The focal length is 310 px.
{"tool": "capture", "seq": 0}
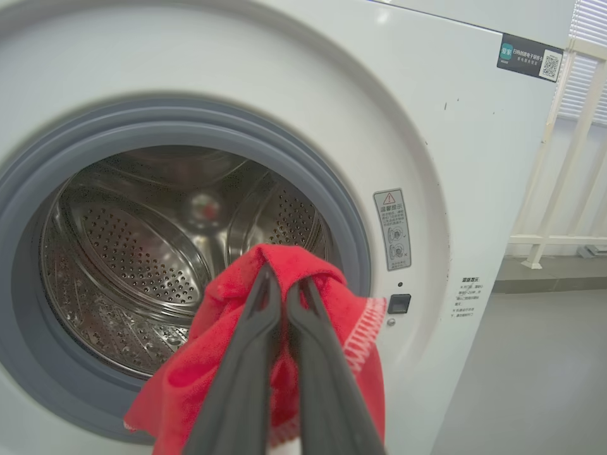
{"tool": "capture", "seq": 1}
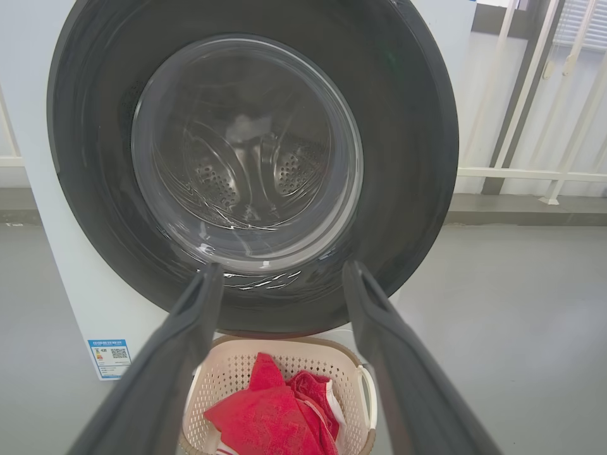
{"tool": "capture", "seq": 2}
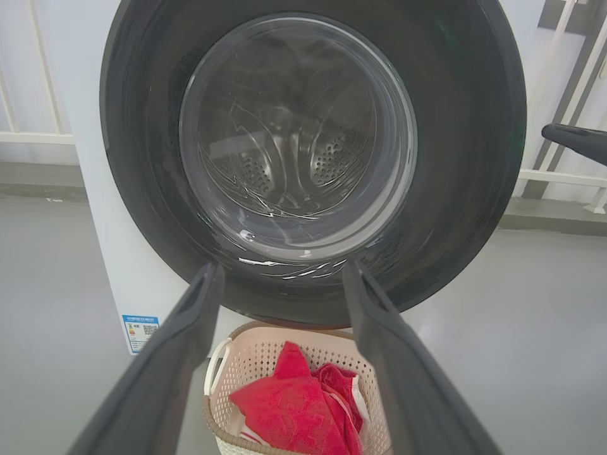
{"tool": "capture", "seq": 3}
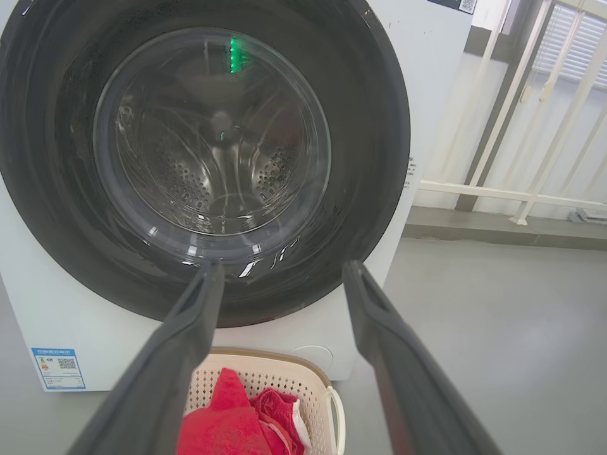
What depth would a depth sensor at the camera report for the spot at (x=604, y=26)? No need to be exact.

About 113 cm

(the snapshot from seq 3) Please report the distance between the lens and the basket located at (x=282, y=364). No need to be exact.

About 52 cm

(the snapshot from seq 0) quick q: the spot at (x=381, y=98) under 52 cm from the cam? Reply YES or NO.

YES

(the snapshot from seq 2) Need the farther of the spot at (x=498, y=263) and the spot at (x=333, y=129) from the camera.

The spot at (x=498, y=263)

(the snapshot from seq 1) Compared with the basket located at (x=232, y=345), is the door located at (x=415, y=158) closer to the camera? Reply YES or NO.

YES

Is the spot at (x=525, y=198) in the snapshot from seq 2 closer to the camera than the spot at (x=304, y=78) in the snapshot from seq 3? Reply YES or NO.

NO

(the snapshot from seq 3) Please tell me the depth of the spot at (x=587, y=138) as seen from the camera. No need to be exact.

About 137 cm

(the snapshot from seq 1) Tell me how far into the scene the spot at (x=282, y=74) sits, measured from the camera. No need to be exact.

About 37 cm

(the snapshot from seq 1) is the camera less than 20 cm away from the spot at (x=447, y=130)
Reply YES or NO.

NO

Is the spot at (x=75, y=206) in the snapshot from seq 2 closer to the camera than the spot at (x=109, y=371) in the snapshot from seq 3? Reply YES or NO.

NO

